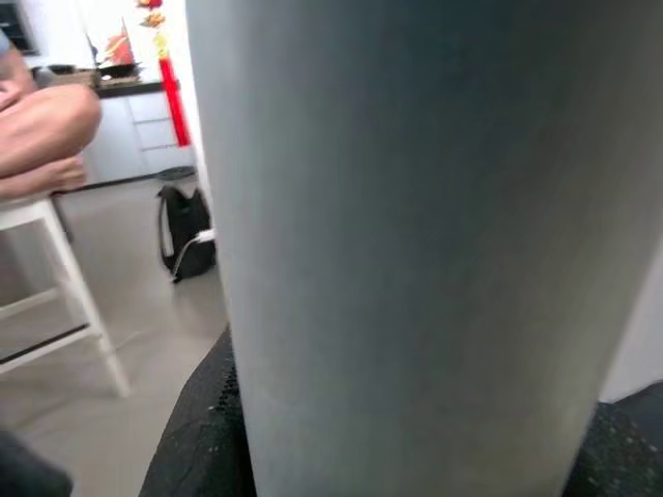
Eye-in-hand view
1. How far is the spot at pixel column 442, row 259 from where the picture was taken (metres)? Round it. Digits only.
0.05
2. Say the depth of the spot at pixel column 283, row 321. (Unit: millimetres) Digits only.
55
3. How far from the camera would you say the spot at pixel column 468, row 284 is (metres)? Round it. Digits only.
0.05
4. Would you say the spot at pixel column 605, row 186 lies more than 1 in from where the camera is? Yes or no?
yes
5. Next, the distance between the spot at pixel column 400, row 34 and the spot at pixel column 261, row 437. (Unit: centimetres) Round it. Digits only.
6
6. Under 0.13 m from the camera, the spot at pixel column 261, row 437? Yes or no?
yes
